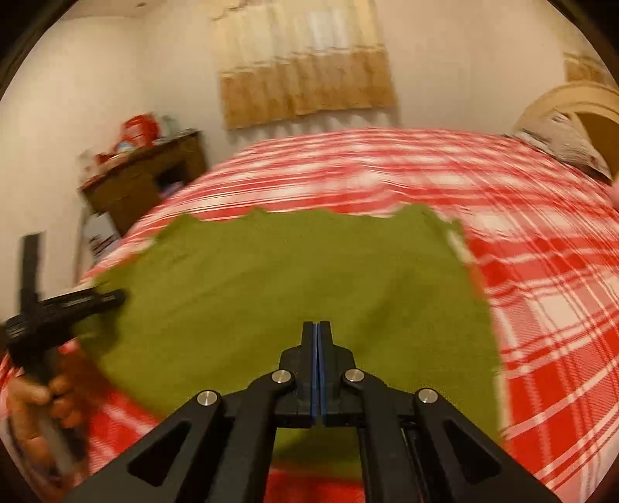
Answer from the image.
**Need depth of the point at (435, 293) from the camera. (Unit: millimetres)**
153 millimetres

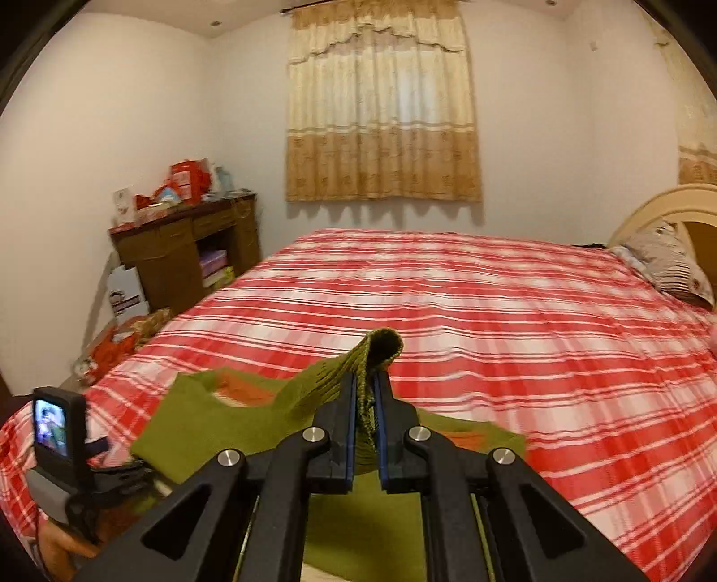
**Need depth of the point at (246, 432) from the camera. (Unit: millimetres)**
263 millimetres

